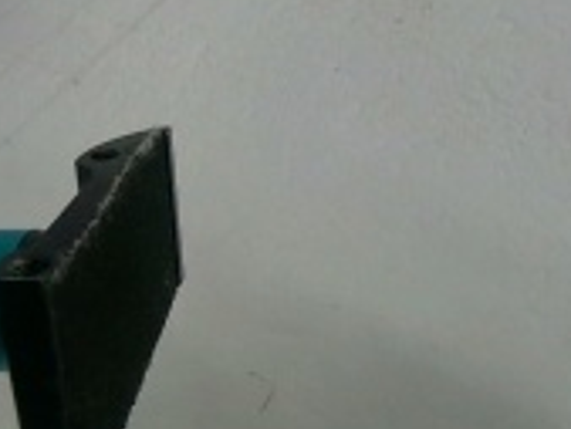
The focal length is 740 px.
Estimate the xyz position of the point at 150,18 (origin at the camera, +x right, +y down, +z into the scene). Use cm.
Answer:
(-3.8, -5.6, 20.9)

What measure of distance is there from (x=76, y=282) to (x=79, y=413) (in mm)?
13

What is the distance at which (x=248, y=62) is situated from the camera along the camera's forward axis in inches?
7.60

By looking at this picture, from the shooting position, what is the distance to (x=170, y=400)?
5.57 inches

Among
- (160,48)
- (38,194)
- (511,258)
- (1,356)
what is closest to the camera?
(1,356)

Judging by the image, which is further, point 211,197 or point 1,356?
point 211,197

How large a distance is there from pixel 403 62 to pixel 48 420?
0.138m

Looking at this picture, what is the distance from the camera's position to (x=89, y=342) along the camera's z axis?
0.251 ft

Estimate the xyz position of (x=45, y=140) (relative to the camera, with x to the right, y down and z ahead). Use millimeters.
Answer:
(-59, -19, 185)

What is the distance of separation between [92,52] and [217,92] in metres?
0.041

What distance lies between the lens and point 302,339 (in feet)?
0.476

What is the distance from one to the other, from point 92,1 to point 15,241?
0.503 ft

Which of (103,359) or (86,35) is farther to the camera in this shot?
(86,35)

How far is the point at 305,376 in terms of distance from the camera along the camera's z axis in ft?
0.461

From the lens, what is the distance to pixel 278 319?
148 mm

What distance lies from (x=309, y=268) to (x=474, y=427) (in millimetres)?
45

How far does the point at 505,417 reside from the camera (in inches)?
5.15

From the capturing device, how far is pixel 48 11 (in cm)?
21.6

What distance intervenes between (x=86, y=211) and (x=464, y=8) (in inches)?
5.77

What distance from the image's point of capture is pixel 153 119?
0.605ft

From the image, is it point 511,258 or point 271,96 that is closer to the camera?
point 511,258

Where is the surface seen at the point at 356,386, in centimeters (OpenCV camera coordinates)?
(1.3, 3.1, 13.8)

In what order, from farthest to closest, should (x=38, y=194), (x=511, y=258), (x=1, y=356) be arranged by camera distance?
(x=38, y=194), (x=511, y=258), (x=1, y=356)
